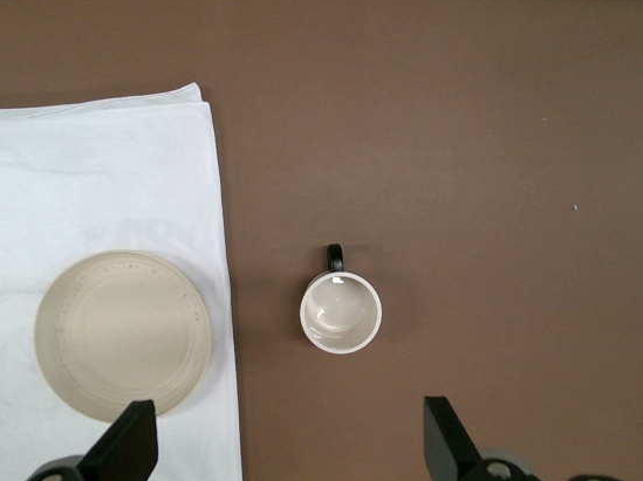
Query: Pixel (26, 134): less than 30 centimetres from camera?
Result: no
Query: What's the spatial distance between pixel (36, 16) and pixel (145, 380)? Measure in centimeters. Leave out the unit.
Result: 50.0
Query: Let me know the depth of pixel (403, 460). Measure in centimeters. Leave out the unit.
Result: 61.8
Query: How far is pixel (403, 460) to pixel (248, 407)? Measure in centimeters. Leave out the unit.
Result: 22.4
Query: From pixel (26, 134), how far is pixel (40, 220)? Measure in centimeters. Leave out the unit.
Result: 11.5
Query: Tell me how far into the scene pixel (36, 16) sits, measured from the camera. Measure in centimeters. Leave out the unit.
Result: 58.8
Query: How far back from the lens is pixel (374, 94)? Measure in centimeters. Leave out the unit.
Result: 60.2
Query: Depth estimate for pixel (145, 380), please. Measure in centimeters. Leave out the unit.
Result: 59.6
